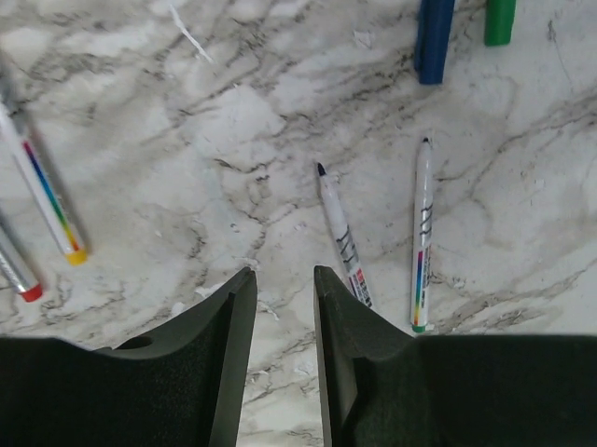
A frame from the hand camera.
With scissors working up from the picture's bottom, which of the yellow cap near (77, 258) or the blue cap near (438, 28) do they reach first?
The yellow cap

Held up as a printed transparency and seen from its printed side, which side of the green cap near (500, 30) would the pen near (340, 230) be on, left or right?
Left

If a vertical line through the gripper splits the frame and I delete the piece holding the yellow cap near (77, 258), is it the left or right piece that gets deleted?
Left

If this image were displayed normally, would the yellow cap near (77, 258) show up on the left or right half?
Left

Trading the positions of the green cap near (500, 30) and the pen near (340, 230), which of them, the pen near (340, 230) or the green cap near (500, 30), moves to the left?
The green cap

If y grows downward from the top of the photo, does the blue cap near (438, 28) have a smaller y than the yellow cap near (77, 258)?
Yes

